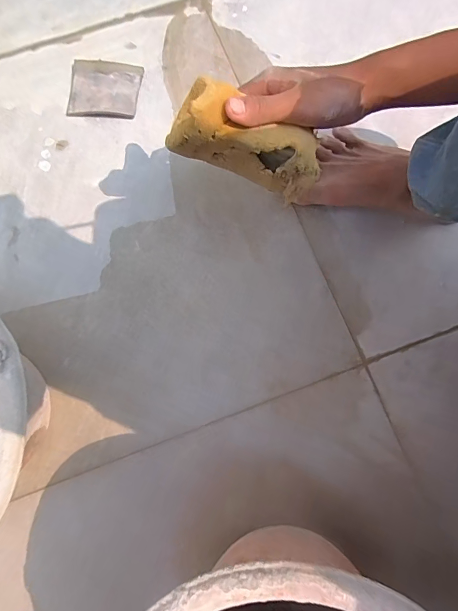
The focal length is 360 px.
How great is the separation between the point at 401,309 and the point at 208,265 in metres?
0.249

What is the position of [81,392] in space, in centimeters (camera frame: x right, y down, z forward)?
(-17.8, 10.5, 43.6)

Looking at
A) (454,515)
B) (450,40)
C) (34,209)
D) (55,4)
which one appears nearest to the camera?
(450,40)

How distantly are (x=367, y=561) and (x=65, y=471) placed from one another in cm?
34.9

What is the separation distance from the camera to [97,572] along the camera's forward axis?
1.303ft

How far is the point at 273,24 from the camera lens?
530 millimetres

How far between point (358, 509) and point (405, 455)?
0.080m

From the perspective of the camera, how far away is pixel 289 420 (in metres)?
0.423

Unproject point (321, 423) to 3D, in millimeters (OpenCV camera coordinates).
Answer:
(108, 138, 420)

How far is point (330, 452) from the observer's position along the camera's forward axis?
41.4 centimetres

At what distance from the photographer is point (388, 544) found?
392 mm

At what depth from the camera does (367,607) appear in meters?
0.203

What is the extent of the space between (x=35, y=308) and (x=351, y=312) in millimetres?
400

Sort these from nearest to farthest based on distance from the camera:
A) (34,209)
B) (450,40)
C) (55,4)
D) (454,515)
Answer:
(450,40) < (454,515) < (34,209) < (55,4)

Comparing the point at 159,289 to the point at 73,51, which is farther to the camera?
the point at 73,51

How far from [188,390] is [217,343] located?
0.068 metres

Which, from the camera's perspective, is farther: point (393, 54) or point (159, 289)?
point (159, 289)

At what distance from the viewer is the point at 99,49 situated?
0.529 m

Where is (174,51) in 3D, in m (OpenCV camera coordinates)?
(-0.080, -0.374, 0.531)

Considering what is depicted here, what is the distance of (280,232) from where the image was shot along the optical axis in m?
0.469

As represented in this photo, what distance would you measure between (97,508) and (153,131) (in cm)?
49.1

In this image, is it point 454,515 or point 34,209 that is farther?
point 34,209

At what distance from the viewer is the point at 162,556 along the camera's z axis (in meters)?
0.397
